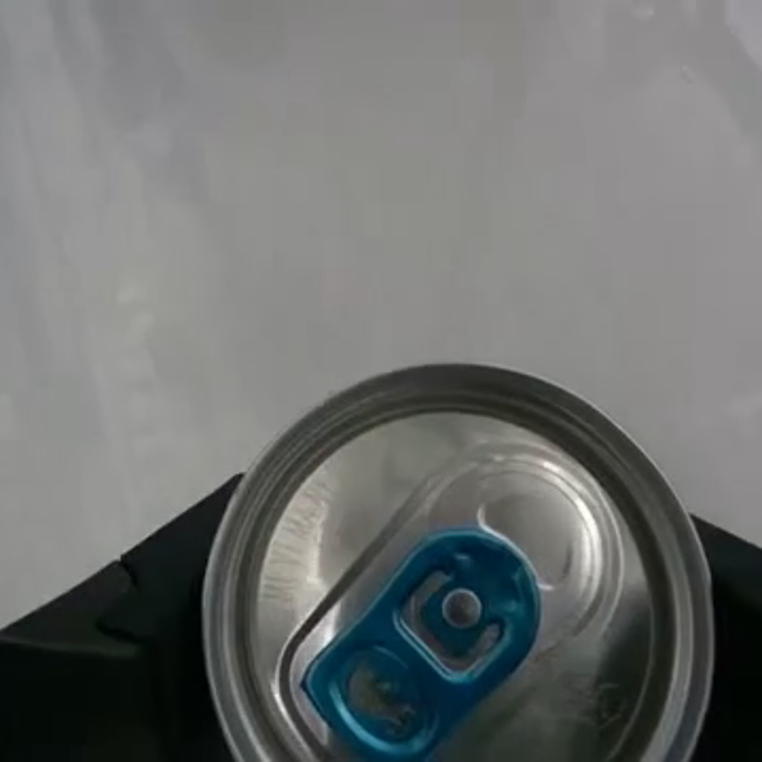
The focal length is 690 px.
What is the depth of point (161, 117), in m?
0.259
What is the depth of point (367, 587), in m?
0.080
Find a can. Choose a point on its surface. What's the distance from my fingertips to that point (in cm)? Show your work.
Where the fingertips would meet: pixel (427, 507), depth ≈ 11.0 cm
Can: pixel (458, 583), depth ≈ 7.9 cm
Ahead = object depth - fingertip depth = 7.9 - 11.0 = -3.1 cm
Right of the fingertips ≈ 0.1 cm
Down from the fingertips ≈ 0.4 cm
Distance = sqrt(ahead^2 + right^2 + down^2) = sqrt((-3.1)^2 + 0.1^2 + 0.4^2) = 3.1 cm
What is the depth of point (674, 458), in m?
0.227
